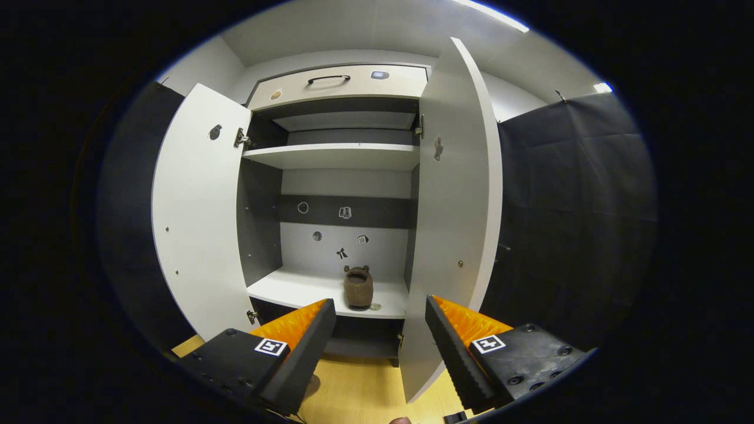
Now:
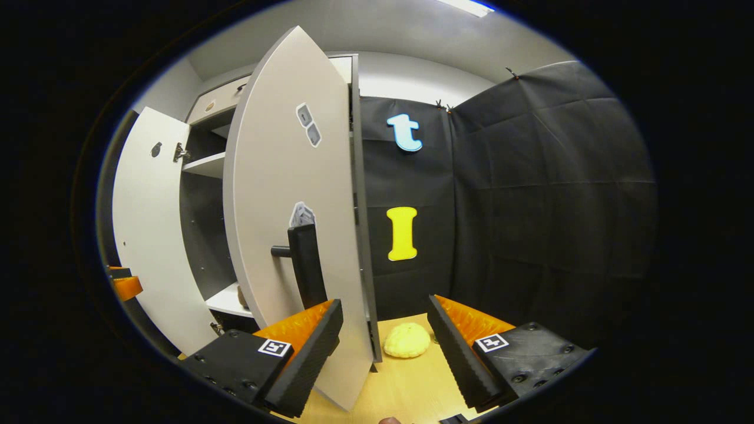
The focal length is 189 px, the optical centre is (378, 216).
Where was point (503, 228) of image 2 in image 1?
[533, 247]
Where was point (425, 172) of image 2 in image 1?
hidden
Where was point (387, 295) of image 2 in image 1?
hidden
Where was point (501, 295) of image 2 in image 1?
[519, 309]
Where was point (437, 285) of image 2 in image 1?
hidden
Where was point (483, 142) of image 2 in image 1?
[526, 161]
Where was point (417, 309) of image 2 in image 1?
hidden
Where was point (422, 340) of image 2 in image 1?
hidden
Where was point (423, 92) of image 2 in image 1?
hidden
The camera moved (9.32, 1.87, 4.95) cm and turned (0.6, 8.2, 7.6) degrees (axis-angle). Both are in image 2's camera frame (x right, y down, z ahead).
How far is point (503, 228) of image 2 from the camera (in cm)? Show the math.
Same point in image 1: (533, 247)
Lens distortion: too large to triangulate
Depth ~ 77.8 cm
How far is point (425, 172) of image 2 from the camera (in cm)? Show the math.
Same point in image 1: hidden, so can't triangulate
Depth ~ 108.5 cm
